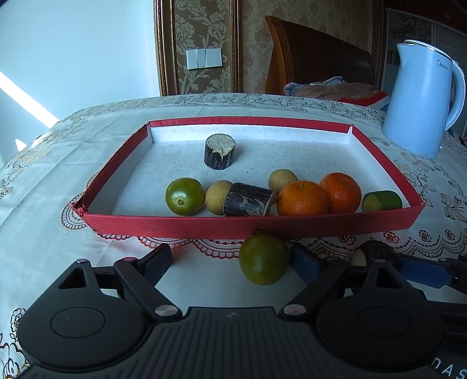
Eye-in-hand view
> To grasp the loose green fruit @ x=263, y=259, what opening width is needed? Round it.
3 cm
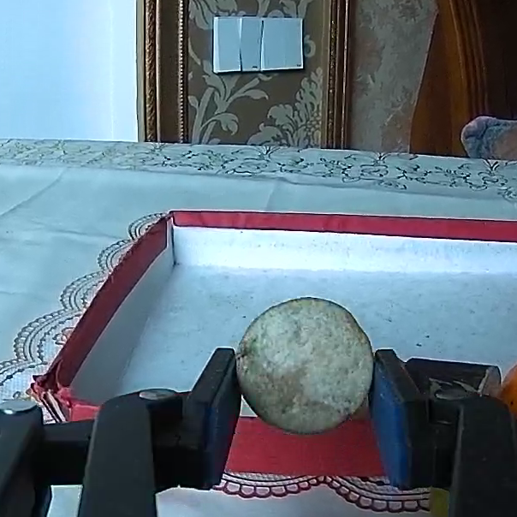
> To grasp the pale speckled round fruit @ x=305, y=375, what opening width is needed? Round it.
3 cm
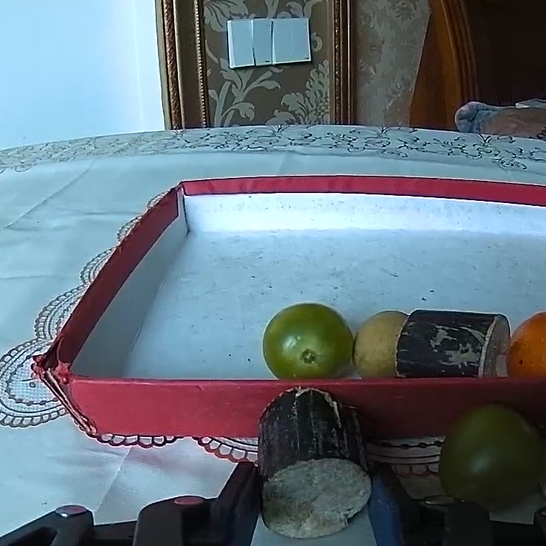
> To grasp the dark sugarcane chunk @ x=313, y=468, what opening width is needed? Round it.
3 cm
